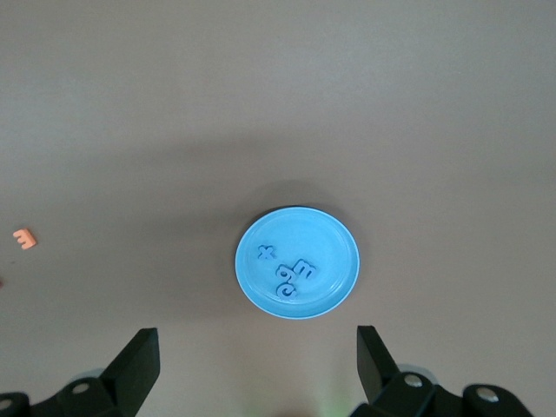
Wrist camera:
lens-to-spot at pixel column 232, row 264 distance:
22.2 inches
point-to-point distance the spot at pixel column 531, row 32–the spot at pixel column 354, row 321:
19.8 inches
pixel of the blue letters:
column 292, row 273
